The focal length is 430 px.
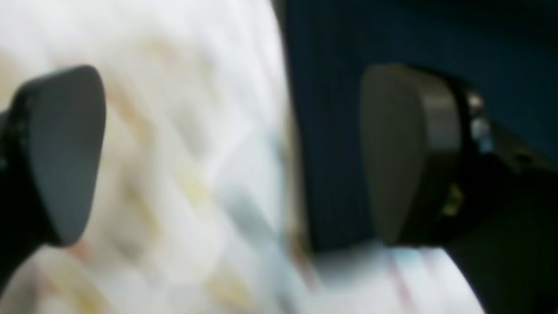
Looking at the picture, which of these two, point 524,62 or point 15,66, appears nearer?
point 15,66

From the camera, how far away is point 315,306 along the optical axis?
0.171 metres

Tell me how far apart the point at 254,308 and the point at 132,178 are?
67mm

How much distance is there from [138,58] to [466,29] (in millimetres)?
137

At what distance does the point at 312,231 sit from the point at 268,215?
19 millimetres

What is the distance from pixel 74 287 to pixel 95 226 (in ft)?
0.074

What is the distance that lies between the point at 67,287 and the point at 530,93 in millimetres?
203

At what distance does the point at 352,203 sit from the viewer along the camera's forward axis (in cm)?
17.3

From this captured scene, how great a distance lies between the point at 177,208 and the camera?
0.159 metres

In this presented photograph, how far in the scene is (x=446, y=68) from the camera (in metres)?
0.183

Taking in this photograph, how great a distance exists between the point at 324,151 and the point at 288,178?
0.018m

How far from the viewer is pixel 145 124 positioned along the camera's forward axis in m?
0.155

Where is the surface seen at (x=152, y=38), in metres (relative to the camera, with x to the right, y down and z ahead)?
(-0.048, -0.045, 0.154)

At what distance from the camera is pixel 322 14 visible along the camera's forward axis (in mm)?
168

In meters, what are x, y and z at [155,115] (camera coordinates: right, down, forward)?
(-0.046, -0.015, 0.155)

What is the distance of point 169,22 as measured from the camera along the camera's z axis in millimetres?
155

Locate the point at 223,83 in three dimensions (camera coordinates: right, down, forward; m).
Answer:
(-0.021, -0.028, 0.161)

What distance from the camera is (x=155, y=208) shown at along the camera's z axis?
0.157 metres

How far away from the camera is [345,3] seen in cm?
17.0
